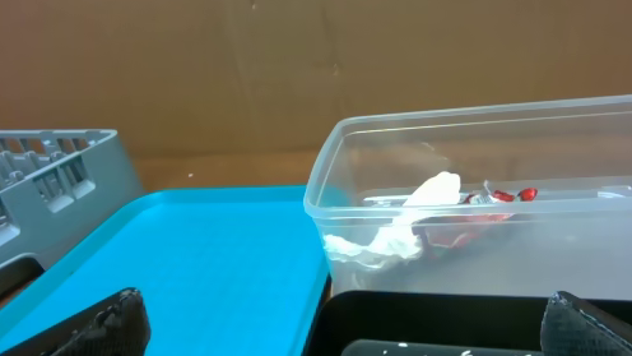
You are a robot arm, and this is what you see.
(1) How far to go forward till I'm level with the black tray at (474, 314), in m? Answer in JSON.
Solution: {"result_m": 0.142}
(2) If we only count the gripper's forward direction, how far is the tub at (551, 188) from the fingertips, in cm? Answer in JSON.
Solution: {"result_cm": 32.2}
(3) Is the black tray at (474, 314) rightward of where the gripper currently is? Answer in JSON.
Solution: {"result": true}
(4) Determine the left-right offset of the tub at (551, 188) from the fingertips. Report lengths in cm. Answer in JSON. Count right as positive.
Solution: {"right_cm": 22.2}
